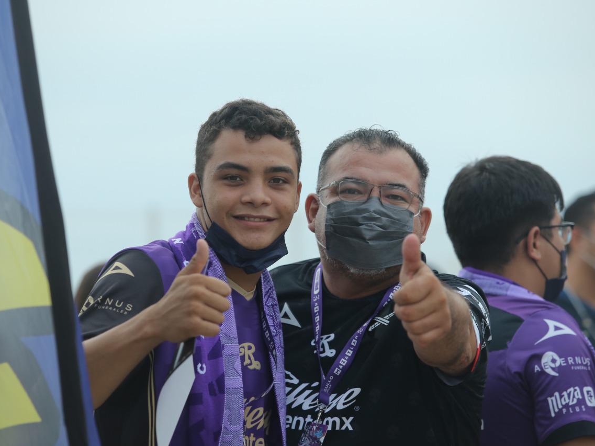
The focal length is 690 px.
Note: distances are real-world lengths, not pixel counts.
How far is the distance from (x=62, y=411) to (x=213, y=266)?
3.35ft

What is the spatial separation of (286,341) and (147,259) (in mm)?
877

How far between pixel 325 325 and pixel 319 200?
0.60 meters

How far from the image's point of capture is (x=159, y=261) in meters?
2.51

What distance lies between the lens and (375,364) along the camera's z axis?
2805mm

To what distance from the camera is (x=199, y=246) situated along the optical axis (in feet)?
6.95

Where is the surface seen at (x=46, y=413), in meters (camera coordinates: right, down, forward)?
(-0.63, 0.47, 1.71)

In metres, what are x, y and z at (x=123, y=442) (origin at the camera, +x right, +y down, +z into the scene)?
(-0.59, 0.75, 2.35)

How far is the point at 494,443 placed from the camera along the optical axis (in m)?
3.11

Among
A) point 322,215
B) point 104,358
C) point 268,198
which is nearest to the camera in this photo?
point 104,358

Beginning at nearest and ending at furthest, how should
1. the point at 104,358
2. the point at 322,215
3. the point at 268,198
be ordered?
the point at 104,358 < the point at 268,198 < the point at 322,215

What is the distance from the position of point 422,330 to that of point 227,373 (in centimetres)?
79

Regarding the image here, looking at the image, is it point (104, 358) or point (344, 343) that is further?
point (344, 343)

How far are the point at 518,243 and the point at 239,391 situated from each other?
1.81m

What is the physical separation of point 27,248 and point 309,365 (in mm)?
1524

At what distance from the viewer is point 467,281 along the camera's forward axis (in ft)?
9.67

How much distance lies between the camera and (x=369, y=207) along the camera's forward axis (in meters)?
3.02

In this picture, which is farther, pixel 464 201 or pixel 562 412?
pixel 464 201

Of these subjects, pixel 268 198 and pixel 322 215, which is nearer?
pixel 268 198

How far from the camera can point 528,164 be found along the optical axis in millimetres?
3683

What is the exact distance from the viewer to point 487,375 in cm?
306

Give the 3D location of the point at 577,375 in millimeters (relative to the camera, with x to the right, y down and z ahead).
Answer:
(1178, 643, 2911)

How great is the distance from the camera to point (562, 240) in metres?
3.63
